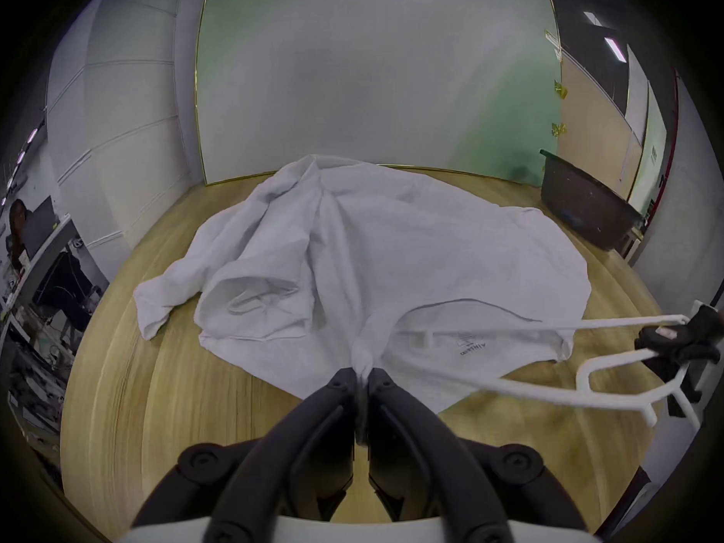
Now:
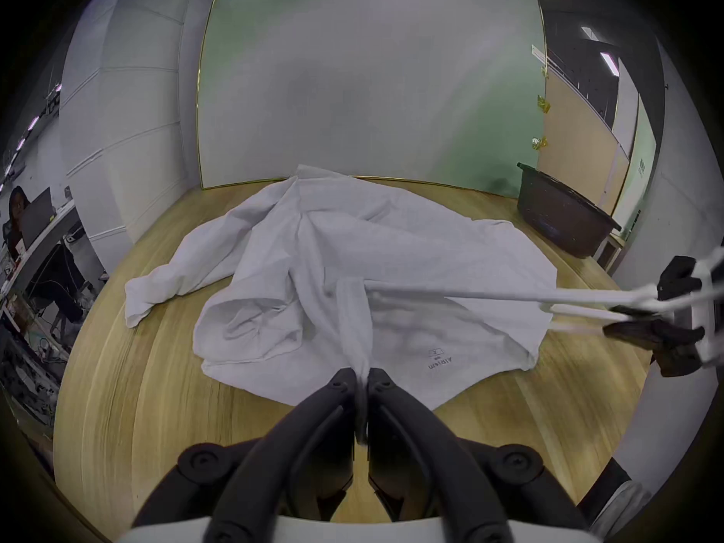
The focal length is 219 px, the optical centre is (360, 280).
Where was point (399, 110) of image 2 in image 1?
[414, 94]
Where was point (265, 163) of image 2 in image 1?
[272, 155]
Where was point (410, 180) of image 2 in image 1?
[428, 168]
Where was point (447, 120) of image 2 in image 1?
[464, 105]
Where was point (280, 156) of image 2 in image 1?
[288, 147]
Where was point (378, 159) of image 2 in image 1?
[394, 147]
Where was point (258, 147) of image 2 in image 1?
[264, 137]
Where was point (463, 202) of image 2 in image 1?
[486, 191]
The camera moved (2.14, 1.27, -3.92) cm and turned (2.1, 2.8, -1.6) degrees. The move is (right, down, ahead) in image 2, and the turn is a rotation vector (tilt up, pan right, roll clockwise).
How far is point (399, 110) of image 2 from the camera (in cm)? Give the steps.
Same point in image 1: (414, 94)
Lens distortion: too large to triangulate
Estimated depth: about 45.9 cm
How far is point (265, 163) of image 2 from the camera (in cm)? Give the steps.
Same point in image 1: (272, 155)
Lens distortion: too large to triangulate
Estimated depth: about 46.8 cm
